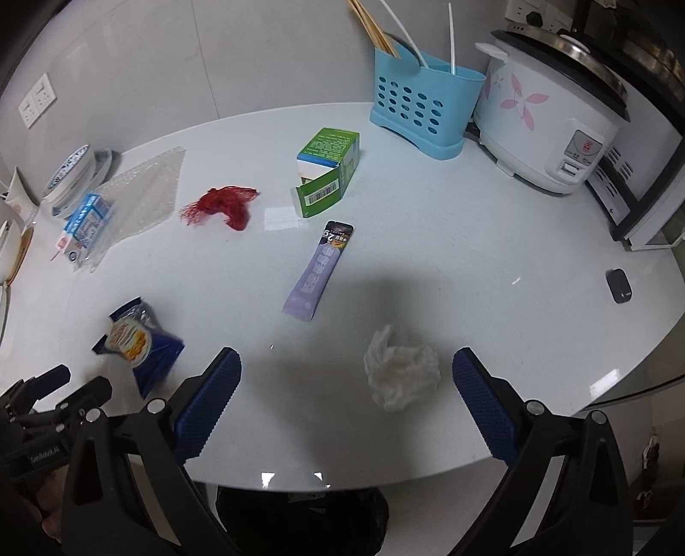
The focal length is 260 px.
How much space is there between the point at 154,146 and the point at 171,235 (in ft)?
0.974

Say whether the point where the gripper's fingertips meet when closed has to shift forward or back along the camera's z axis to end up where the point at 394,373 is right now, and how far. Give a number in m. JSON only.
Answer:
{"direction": "forward", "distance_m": 0.047}

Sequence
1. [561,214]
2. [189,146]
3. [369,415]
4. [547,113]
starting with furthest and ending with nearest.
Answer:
[189,146] > [561,214] > [547,113] > [369,415]

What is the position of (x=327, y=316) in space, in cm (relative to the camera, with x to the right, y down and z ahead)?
(-1.8, 3.2, 22.5)

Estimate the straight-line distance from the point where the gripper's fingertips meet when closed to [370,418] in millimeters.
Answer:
93

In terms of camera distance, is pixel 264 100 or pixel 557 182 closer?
pixel 557 182

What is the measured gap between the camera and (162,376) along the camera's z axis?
7.47 inches

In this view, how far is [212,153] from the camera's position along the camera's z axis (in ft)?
1.120

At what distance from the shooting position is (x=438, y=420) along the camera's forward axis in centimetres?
18.4

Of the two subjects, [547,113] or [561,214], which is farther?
[561,214]

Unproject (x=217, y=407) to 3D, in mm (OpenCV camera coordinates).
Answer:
(-49, 48, 82)

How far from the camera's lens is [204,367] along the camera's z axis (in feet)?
0.651

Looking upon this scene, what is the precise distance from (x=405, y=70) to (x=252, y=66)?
25.8 centimetres

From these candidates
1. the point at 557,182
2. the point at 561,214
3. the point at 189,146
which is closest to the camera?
the point at 557,182

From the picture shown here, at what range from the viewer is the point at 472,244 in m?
0.266

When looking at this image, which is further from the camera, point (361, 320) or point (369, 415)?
point (361, 320)

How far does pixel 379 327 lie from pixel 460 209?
179mm

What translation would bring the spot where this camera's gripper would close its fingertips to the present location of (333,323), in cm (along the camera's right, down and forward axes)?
(-1.4, 0.2, 9.3)

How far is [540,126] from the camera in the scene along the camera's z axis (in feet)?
0.747

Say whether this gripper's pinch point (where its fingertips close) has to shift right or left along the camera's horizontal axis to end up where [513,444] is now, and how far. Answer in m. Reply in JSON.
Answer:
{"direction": "right", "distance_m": 0.047}

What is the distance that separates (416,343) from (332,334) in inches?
2.83

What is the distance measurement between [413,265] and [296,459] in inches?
8.01

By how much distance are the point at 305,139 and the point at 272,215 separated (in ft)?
0.514

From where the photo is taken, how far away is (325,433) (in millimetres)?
179

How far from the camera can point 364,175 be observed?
1.020ft

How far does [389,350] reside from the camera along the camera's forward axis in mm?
188

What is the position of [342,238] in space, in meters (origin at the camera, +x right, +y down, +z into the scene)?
(-0.006, -0.039, 0.253)
